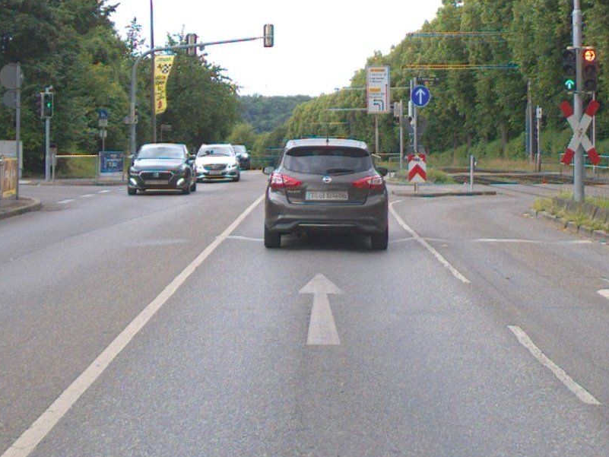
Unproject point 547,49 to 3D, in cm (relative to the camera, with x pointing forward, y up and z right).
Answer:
(6244, 874, 1248)

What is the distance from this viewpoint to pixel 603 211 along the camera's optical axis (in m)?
21.5

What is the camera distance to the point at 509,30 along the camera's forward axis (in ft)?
226

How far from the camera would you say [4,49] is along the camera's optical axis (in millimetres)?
48899

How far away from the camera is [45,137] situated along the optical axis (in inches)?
1952

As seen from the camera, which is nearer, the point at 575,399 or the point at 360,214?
the point at 575,399

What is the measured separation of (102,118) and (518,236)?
39931 millimetres

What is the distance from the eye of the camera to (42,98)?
4541cm

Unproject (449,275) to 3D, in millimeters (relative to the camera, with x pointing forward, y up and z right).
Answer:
(13903, -506, 1648)

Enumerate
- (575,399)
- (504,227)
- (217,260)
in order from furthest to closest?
(504,227) > (217,260) > (575,399)

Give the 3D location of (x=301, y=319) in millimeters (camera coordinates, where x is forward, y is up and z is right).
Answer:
(10461, -730, -26)

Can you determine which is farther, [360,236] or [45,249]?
[45,249]

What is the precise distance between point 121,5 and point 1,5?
2707 centimetres

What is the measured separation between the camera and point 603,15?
52.8 meters

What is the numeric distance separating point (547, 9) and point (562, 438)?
56943mm

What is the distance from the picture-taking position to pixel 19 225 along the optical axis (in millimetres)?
24597

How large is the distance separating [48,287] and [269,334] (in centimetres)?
442

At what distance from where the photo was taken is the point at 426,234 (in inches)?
784

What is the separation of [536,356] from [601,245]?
10.2 metres

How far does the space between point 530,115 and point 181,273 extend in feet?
206

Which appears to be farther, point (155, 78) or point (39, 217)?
point (155, 78)

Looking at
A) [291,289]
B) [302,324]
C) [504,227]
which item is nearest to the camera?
[302,324]

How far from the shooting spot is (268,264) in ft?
49.8
